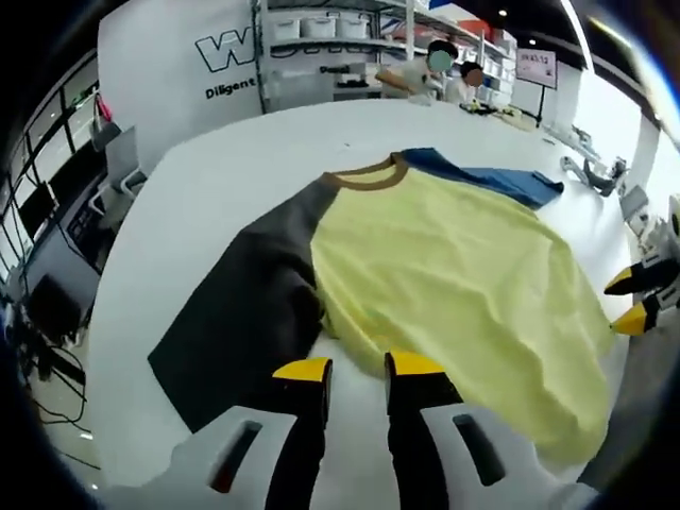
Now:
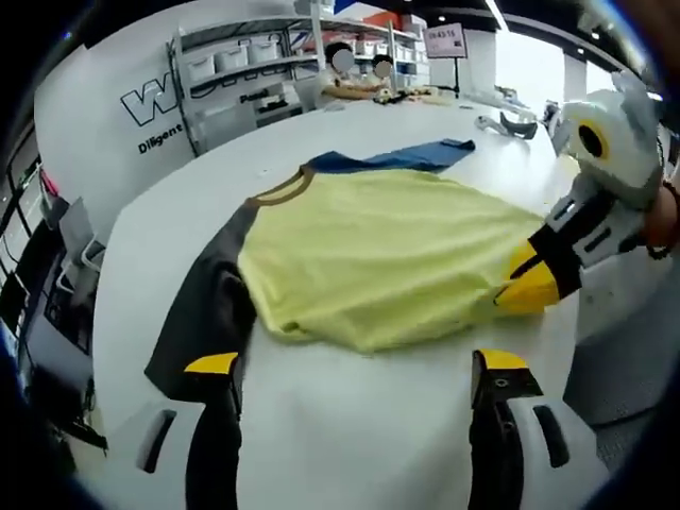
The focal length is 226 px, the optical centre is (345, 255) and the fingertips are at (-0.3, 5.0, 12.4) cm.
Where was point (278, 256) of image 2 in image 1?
[360, 255]
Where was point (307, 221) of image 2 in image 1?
[397, 222]
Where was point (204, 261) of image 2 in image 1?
[258, 236]
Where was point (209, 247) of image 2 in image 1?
[267, 219]
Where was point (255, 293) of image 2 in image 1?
[326, 293]
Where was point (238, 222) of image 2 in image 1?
[311, 199]
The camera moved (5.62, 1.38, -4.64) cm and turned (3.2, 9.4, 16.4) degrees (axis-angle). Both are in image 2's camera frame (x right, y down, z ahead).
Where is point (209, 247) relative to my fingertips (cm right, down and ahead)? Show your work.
In image 1: (267, 219)
Lens distortion: too large to triangulate
Depth by eye ≈ 26.7 cm
Right of the camera ≈ -18.4 cm
Down from the camera ≈ -1.1 cm
Offset = (right, down, depth) - fingertips = (-18.4, -1.1, 26.7) - (-0.3, 5.0, 12.4) = (-18.1, -6.1, 14.3) cm
Is that point where the fingertips would close? no
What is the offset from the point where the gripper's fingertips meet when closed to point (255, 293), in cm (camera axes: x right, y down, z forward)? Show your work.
In image 1: (326, 293)
Lens distortion: too large to triangulate
Depth by eye ≈ 18.9 cm
Right of the camera ≈ -8.0 cm
Down from the camera ≈ 3.4 cm
Offset = (right, down, depth) - fingertips = (-8.0, 3.4, 18.9) - (-0.3, 5.0, 12.4) = (-7.7, -1.6, 6.5) cm
Is that point where the fingertips would close? no
